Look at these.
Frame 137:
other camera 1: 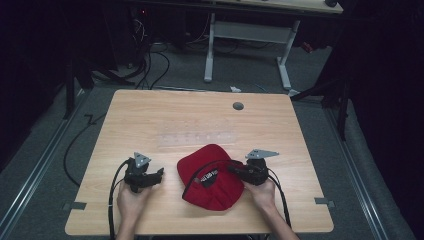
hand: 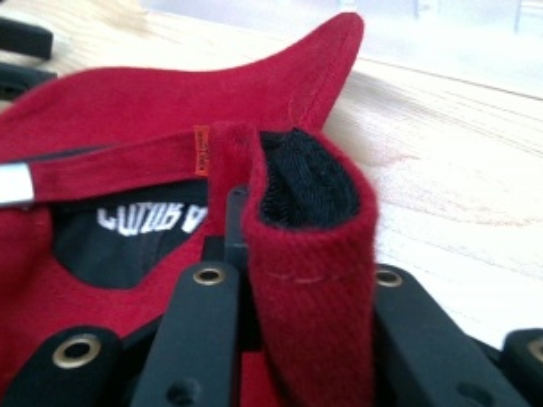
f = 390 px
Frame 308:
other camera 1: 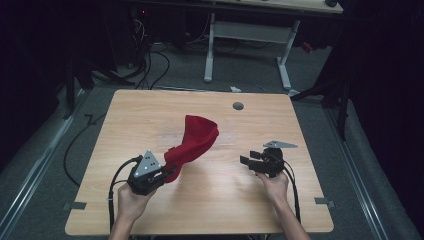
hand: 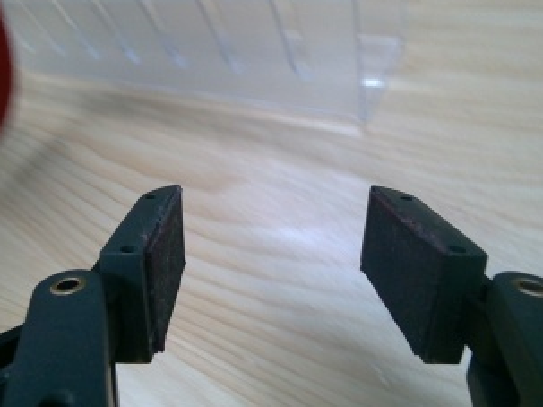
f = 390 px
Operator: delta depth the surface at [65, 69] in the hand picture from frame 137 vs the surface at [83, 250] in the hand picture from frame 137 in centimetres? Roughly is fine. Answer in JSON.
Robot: {"result_cm": 11}
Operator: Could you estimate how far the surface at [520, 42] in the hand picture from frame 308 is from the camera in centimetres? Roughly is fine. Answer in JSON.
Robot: {"result_cm": 20}
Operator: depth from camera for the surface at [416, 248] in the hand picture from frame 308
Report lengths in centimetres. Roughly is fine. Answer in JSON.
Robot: {"result_cm": 8}
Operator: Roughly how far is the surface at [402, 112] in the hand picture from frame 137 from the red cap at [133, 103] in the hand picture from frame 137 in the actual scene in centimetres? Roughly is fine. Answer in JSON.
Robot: {"result_cm": 14}
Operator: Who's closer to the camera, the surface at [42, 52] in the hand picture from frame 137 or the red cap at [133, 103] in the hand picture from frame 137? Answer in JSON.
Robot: {"result": "red cap at [133, 103] in the hand picture from frame 137"}
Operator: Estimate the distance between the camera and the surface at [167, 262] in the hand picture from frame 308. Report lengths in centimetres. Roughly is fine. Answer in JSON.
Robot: {"result_cm": 9}
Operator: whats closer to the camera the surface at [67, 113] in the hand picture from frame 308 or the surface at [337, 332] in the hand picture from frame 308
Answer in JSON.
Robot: {"result": "surface at [337, 332] in the hand picture from frame 308"}
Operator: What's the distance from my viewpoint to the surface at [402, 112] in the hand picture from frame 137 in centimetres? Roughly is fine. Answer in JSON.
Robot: {"result_cm": 18}
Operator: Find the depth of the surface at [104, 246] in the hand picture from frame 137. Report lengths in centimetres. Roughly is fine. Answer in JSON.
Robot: {"result_cm": 17}
